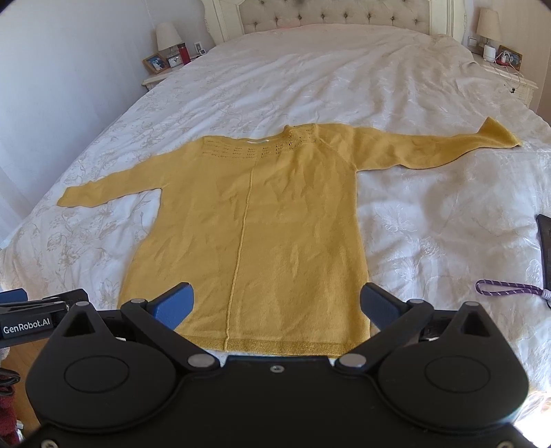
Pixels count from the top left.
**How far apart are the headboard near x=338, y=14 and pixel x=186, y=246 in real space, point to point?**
69 inches

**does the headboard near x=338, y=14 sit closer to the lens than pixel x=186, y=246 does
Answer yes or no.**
no

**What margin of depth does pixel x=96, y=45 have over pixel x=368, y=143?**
23 inches

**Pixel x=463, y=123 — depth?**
20 inches

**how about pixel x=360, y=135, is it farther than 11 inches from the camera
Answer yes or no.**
yes

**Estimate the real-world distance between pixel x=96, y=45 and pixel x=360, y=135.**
74 inches

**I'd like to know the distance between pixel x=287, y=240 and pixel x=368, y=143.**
11 inches

